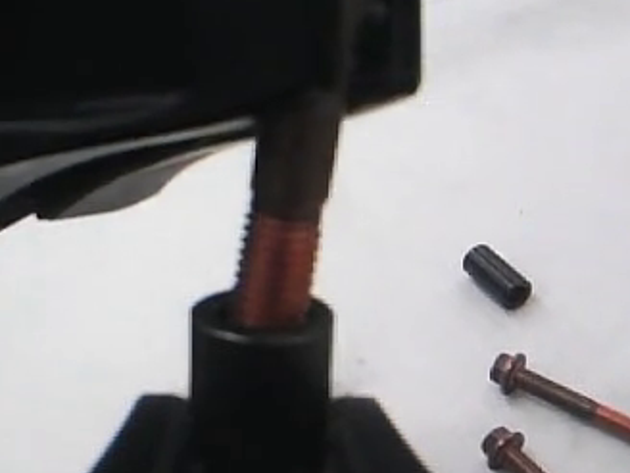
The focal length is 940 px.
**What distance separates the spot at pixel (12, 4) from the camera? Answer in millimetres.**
110

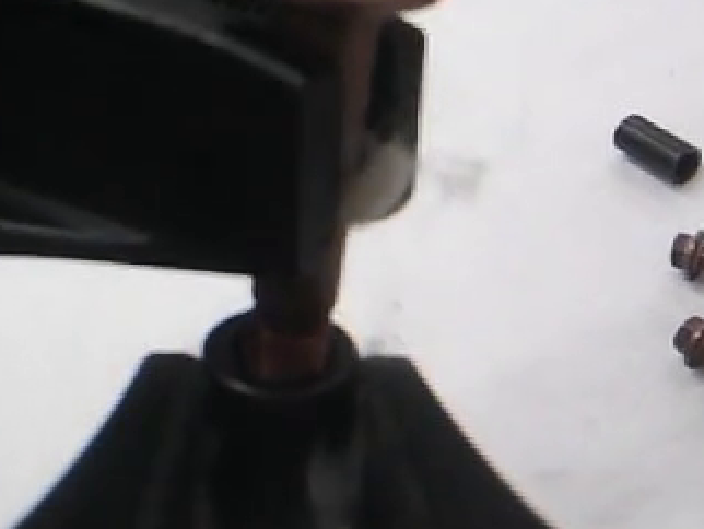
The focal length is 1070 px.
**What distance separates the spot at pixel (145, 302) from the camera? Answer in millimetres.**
532

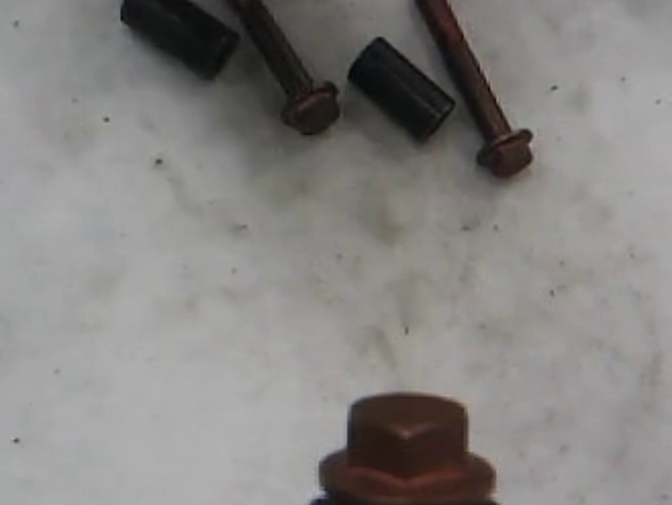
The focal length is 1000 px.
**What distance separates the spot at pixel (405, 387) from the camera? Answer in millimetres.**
313

